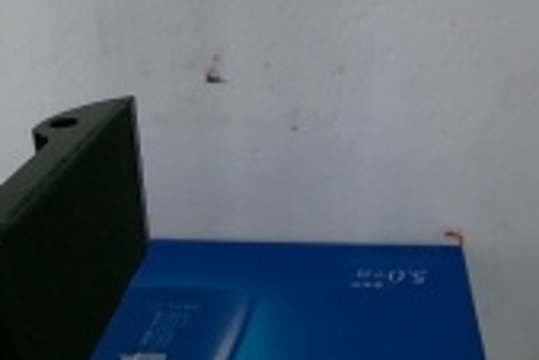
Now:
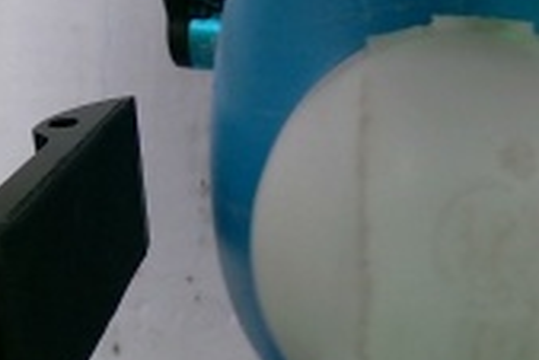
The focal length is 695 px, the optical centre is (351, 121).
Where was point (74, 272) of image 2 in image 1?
on the gripper
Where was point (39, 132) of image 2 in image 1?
on the gripper
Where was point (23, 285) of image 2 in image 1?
on the gripper
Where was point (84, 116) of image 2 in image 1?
on the gripper
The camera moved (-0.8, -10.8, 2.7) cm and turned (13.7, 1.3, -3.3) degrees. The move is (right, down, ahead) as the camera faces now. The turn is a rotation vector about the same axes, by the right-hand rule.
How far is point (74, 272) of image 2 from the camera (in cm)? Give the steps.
Same point in image 1: it moves with the camera, so can't triangulate
Depth ≈ 8.3 cm
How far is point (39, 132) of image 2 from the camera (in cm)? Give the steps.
Same point in image 1: it moves with the camera, so can't triangulate
Depth ≈ 9.2 cm
